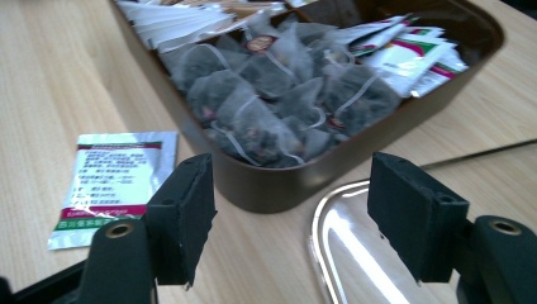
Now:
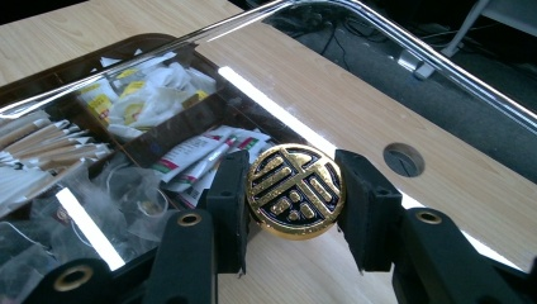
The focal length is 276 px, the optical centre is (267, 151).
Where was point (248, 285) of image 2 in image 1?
hidden
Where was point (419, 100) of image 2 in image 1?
hidden
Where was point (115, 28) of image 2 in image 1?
out of view
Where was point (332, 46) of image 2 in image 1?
hidden
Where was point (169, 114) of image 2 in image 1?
out of view
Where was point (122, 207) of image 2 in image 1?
[309, 52]
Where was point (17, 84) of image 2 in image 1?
out of view
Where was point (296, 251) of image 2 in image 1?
[459, 151]
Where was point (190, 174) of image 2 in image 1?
[368, 42]
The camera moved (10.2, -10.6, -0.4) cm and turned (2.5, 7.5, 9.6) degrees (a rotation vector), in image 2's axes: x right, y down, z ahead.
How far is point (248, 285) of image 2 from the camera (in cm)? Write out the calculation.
In image 1: hidden, so can't triangulate
Depth by eye: about 23.2 cm
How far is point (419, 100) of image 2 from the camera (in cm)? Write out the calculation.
In image 1: hidden, so can't triangulate
Depth by eye: about 134.8 cm
